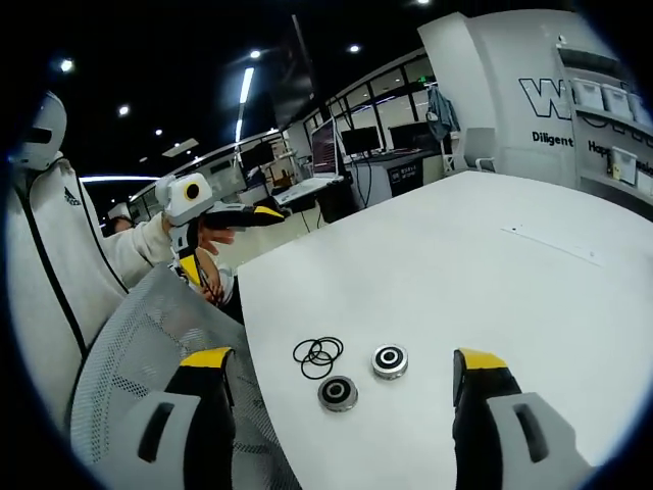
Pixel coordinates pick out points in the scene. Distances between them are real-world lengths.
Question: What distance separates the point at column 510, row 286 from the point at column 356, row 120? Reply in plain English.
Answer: Measured in 3D, the distance from the point at column 510, row 286 to the point at column 356, row 120 is 505.7 centimeters.

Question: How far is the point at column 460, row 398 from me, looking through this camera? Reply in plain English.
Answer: The range from the camera to the point at column 460, row 398 is 8.8 centimeters.

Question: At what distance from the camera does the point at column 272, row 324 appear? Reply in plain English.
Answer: The camera is separated from the point at column 272, row 324 by 34.8 centimeters.

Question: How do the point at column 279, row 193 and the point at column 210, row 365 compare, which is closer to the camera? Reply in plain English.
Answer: For the point at column 279, row 193 versus the point at column 210, row 365, closer to the camera is the point at column 210, row 365.

